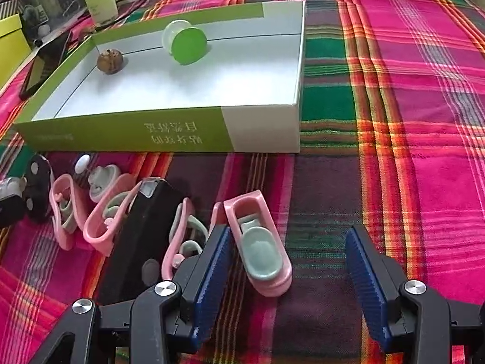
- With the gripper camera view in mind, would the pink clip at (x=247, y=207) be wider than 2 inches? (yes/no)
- no
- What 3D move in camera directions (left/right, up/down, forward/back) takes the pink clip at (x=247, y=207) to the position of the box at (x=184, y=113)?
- 1.4 inches left; 1.8 inches up; 0.5 inches forward
